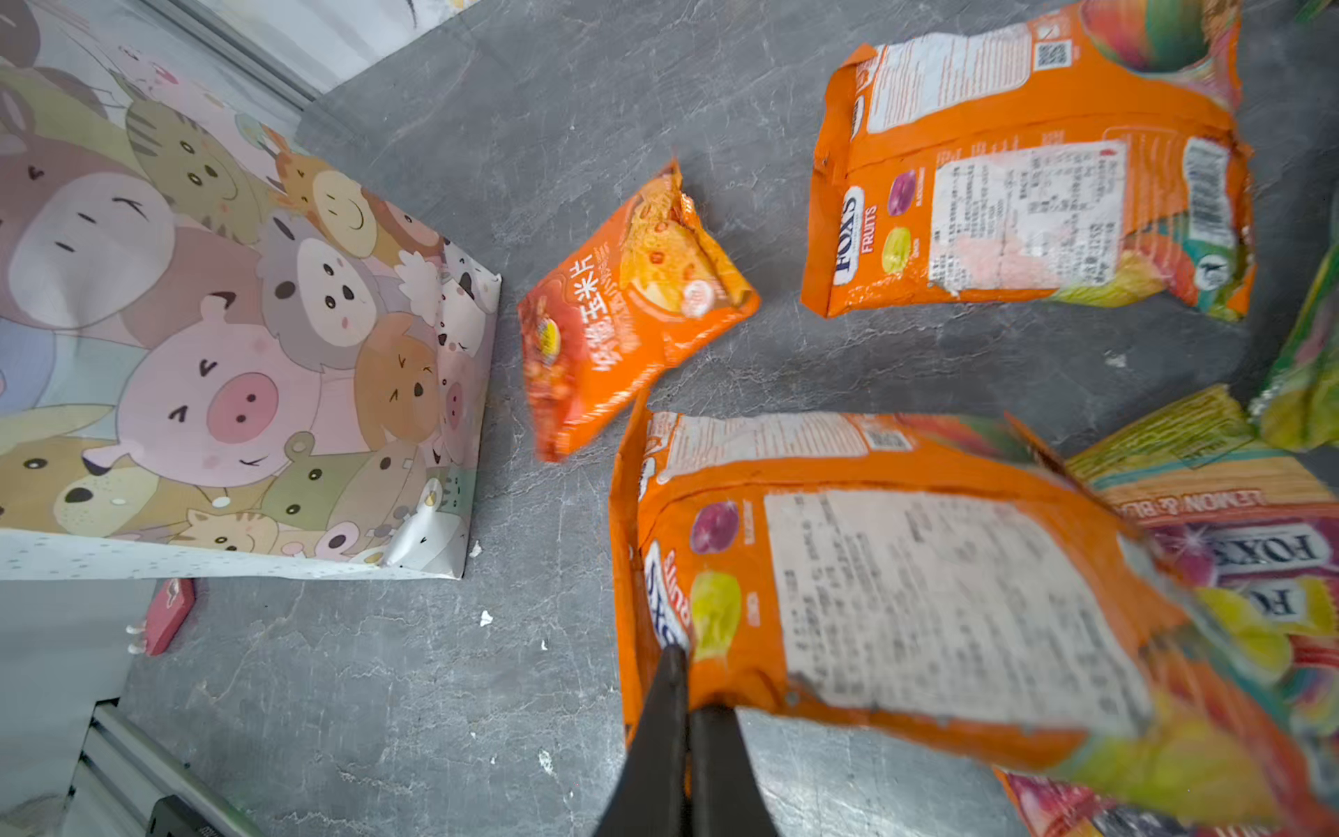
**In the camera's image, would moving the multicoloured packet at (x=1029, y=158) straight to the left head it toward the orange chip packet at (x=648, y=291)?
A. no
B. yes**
B.

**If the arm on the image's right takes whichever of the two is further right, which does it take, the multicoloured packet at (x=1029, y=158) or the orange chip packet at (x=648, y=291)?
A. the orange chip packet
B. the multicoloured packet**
B.

